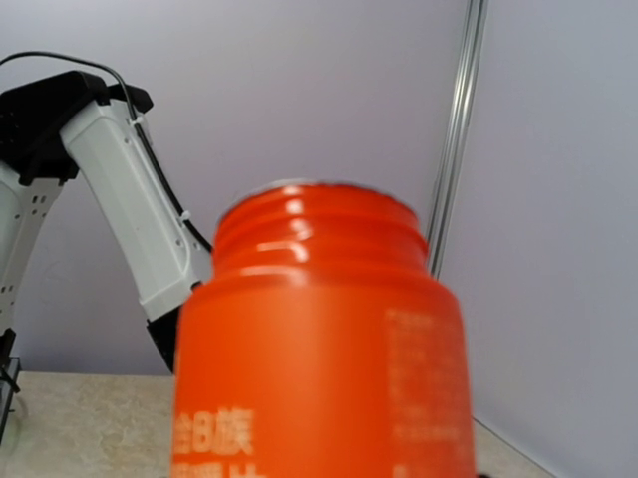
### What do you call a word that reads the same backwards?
A palindrome

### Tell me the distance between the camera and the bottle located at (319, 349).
approx. 6.5 centimetres

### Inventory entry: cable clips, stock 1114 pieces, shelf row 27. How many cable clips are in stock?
There are 1114 pieces of cable clips in stock.

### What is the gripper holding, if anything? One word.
Unclear

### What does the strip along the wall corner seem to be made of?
It seems to be made of shiny metal.

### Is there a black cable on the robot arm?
Yes, there is.

